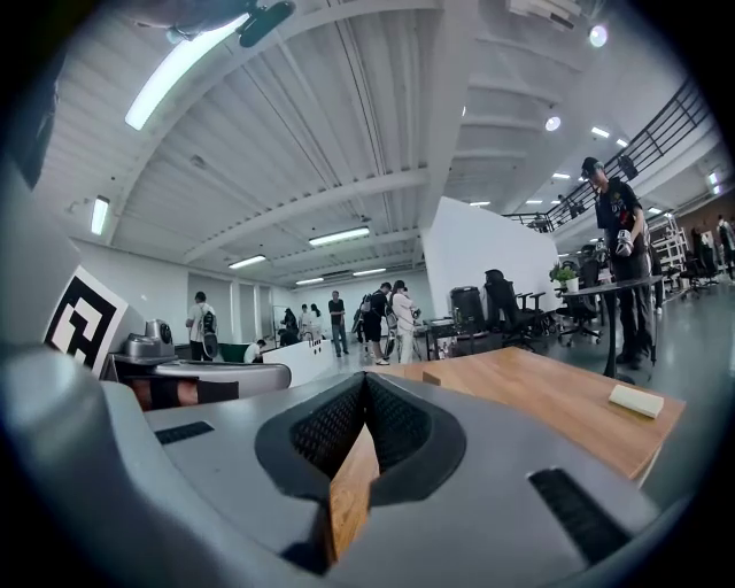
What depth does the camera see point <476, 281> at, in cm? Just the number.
330.4

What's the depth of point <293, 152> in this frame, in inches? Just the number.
58.1

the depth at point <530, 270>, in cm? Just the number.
326.4

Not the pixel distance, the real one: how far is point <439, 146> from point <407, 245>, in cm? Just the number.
326.1

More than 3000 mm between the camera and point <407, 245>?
Yes

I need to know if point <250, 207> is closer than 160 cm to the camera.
No

